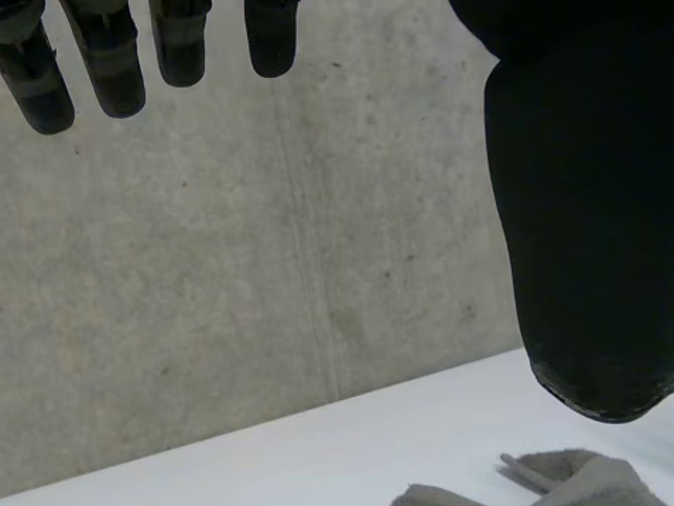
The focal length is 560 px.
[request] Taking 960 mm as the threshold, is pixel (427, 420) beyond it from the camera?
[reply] No
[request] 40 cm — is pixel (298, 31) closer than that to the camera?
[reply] No
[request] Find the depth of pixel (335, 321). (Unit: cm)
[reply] 72.9 cm
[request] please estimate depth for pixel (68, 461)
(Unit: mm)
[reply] 629 mm
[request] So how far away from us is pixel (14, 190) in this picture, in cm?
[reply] 59.0 cm
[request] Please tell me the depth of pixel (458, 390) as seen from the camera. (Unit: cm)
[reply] 72.3 cm
